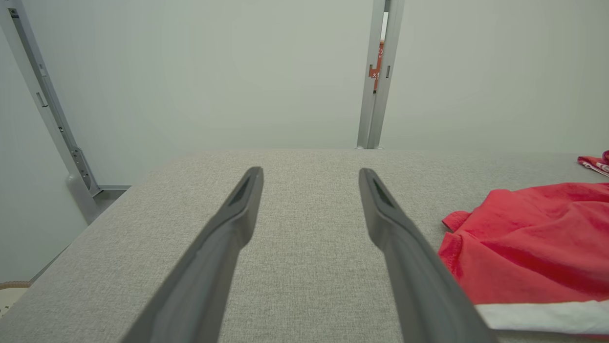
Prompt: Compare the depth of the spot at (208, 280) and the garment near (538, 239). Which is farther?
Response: the garment near (538, 239)

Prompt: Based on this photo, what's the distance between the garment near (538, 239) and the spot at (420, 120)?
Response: around 62.3 centimeters

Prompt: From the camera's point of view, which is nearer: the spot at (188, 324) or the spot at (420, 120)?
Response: the spot at (188, 324)

